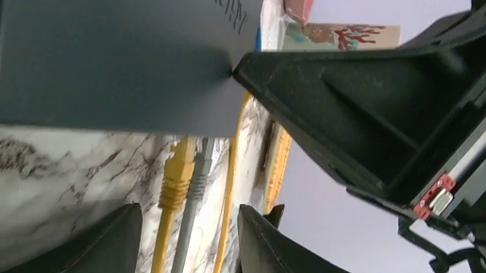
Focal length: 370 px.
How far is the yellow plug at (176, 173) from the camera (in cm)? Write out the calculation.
True span ≈ 1.2 cm
Endpoints: (164, 171), (191, 176)
Span in pixels = √((191 - 164)² + (176 - 171)²) = 27 px
Depth = focal length · true span / span in pixels = 370 · 1.2 / 27 = 16.4 cm
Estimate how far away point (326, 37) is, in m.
0.469
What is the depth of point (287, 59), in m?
0.151
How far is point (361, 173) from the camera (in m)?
0.153
